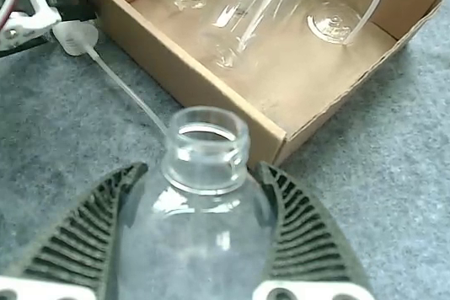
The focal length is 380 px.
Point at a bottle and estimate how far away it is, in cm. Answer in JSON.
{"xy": [196, 217], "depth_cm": 9.8}
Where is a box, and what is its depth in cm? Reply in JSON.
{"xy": [284, 103], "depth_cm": 22.2}
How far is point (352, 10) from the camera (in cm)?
26.0
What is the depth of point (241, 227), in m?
0.10
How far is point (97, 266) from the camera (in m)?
0.08
